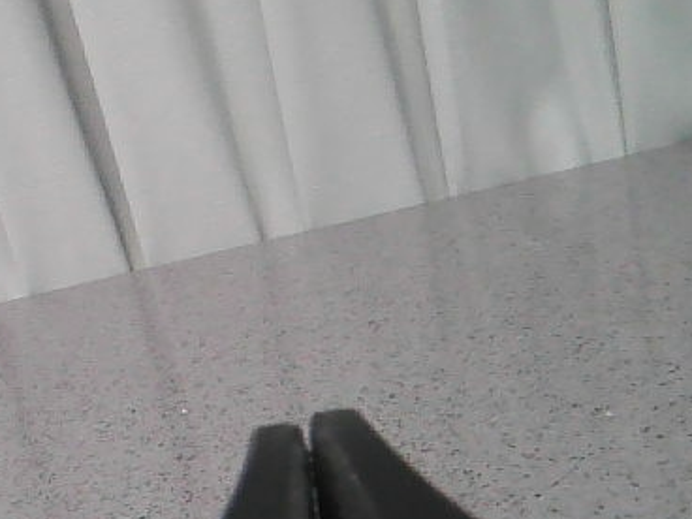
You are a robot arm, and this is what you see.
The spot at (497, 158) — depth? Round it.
About 75 cm
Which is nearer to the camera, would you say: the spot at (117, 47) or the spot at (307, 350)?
The spot at (307, 350)
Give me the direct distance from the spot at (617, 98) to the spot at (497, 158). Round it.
About 10 cm
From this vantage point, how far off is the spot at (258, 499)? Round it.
About 9 cm
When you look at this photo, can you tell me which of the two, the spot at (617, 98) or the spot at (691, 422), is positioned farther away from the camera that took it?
The spot at (617, 98)
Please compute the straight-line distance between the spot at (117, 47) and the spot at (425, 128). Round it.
About 24 cm
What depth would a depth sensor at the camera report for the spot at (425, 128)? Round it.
About 73 cm
